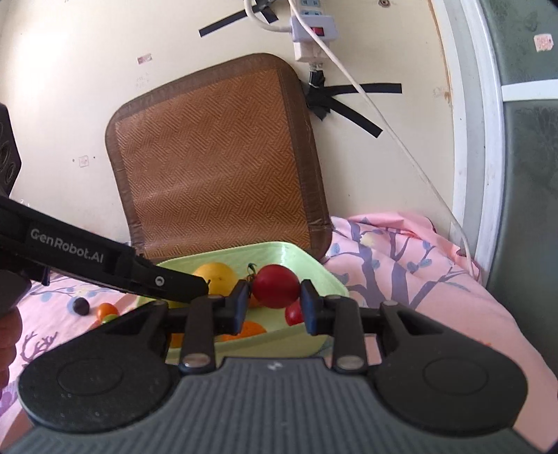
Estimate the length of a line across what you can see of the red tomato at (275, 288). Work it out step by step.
Physical span ≈ 2.3 cm
Edges: (275, 264), (275, 308)
Span in pixels = 308 − 264 = 44 px
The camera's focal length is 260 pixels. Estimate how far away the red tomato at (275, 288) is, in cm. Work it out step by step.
Depth = focal length × physical span ÷ span in pixels = 260 × 2.3 ÷ 44 = 13.6 cm
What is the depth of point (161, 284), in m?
0.123
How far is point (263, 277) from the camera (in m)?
0.131
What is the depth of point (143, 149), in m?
0.427
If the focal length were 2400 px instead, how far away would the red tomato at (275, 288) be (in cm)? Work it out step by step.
Depth = focal length × physical span ÷ span in pixels = 2400 × 2.3 ÷ 44 = 125.5 cm
